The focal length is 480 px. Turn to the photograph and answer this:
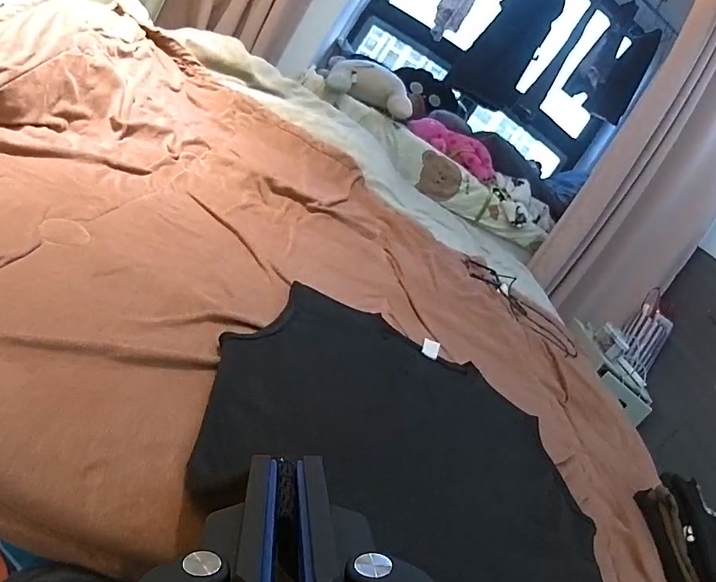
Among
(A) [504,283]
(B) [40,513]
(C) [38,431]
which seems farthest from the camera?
(A) [504,283]

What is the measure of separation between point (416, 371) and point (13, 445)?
0.472 metres

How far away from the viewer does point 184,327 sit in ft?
1.307

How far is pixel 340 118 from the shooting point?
1461 mm

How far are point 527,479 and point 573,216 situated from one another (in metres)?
1.637

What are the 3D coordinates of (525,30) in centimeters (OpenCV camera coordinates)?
(88.2, -130.8, 205.0)

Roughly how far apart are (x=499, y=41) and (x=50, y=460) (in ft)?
8.183

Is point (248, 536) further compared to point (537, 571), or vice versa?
point (537, 571)

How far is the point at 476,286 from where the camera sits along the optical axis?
1084 millimetres

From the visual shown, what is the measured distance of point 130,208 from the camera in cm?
52.6

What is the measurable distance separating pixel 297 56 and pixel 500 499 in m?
1.699

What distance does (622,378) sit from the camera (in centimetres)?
178.4

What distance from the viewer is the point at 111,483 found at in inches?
9.07

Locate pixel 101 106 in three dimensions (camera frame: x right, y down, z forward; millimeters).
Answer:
(-399, -313, 653)

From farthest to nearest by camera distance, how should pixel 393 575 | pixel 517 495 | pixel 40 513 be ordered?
pixel 517 495 → pixel 40 513 → pixel 393 575

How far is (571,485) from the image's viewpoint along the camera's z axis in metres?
0.615

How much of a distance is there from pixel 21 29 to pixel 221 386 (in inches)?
24.50

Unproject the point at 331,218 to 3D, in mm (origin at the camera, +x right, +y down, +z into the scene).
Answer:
(-47, -134, 878)

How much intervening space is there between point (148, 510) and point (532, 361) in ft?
2.800

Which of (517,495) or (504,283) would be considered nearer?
(517,495)

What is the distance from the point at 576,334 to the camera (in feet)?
6.340

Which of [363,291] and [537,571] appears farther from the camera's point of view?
[363,291]

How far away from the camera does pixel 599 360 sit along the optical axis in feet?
5.779
